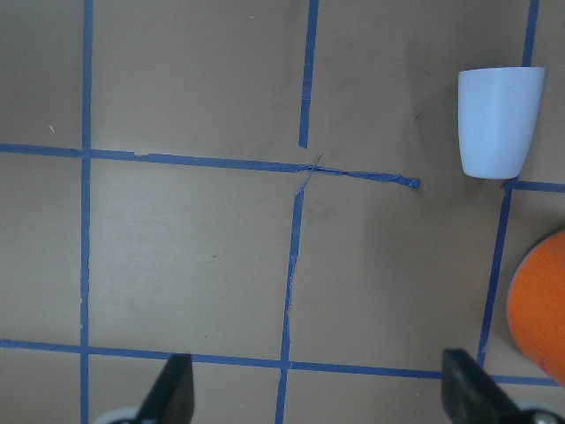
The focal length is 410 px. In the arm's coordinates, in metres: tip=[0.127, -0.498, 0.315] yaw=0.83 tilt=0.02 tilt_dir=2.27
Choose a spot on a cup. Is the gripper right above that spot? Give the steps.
Cup: pixel (499, 97)
Where the gripper would land: (296, 239)
Error right in the picture: about 0.195 m
Error up in the picture: about 0.144 m
Picture right, in the arm's axes = (cos(yaw), sin(yaw)) = (cos(0.83), sin(0.83)) = (0.675, 0.738)
Picture up, in the arm's axes = (-sin(yaw), cos(yaw)) = (-0.738, 0.675)
Move = error right * picture right + error up * picture up = 0.195 * (0.675, 0.738) + 0.144 * (-0.738, 0.675) = (0.025, 0.241) m
New position = tip + move = (0.127, -0.498) + (0.025, 0.241) = (0.152, -0.257) m
Distance to move = sqrt(0.025^2 + 0.241^2) = 0.242 m
Lined up (within 0.02 m)? 0.242 >= 0.02, so no
